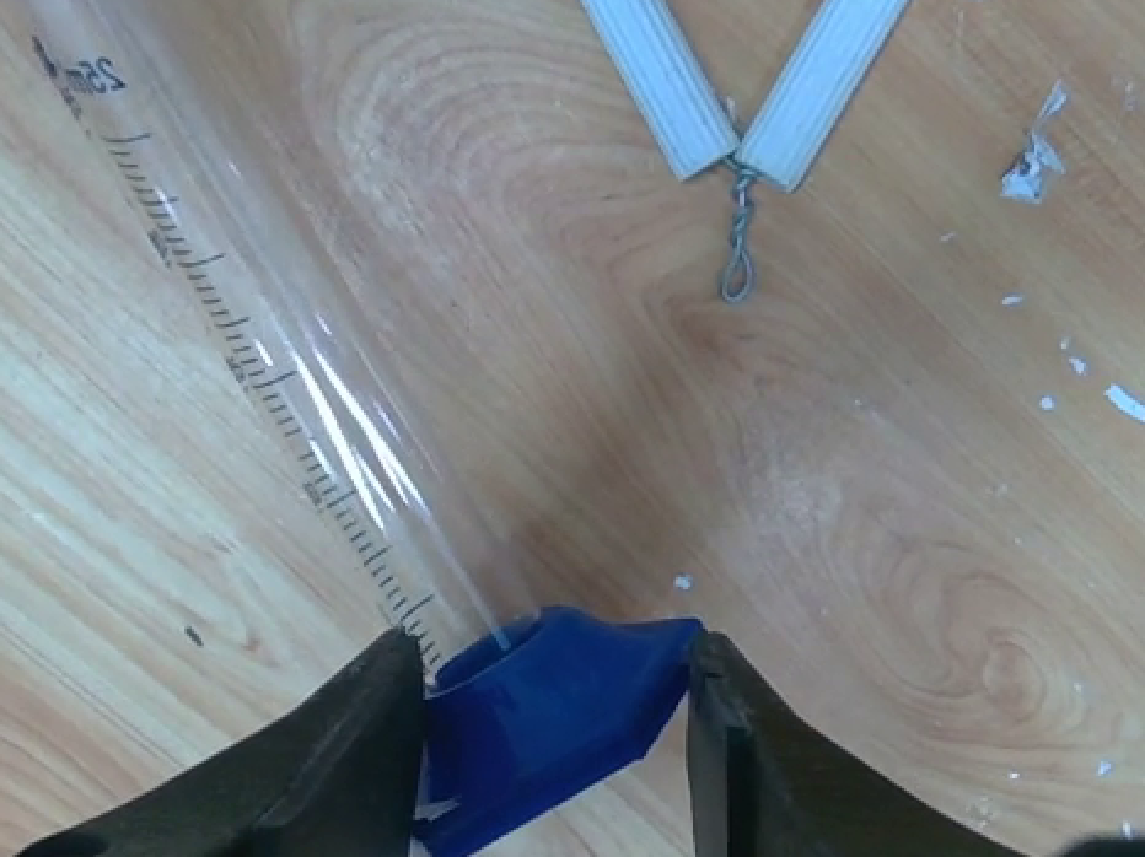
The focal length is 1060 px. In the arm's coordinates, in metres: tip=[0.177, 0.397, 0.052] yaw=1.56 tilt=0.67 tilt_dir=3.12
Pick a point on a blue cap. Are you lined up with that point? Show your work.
Blue cap: pixel (554, 705)
Where the gripper would land if it went straight down: (557, 660)
Error right in the picture ≈ 0.000 m
Error up in the picture ≈ -0.003 m
Picture right, in the arm's axes = (cos(yaw), sin(yaw)) = (cos(1.56), sin(1.56)) = (0.011, 1.000)
Picture up, in the arm's axes = (-sin(yaw), cos(yaw)) = (-1.000, 0.011)
Move = error right × picture right + error up × picture up = 0.000 × (0.011, 1.000) + (-0.003) × (-1.000, 0.011) = (0.003, 0.000) m
Goal = tip + move = (0.177, 0.397) + (0.003, 0.000) = (0.180, 0.397) m
Length of the move = √(0.003² + 0.000²) = 0.003 m
Lined up (within 0.02 m)? 0.003 < 0.02, so yes
